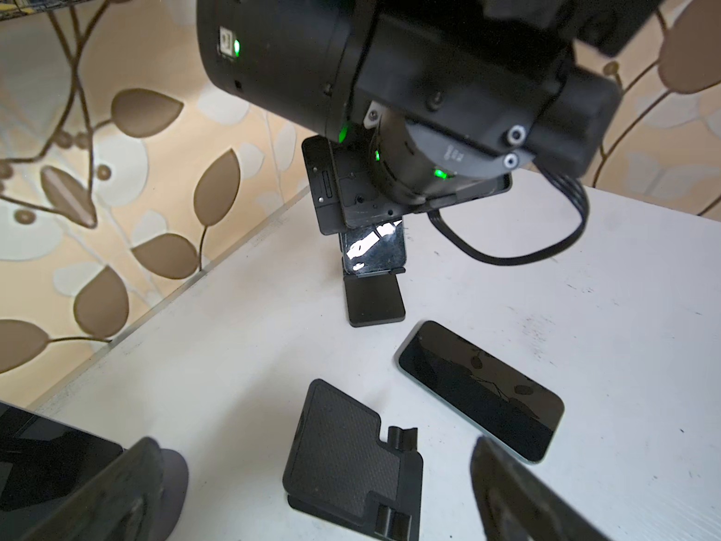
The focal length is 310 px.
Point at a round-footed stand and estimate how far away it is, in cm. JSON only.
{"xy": [175, 484], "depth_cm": 30.8}
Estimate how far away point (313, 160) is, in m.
0.229
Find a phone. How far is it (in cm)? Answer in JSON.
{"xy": [505, 402], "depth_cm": 30.3}
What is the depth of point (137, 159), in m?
0.387
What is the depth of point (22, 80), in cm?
29.0
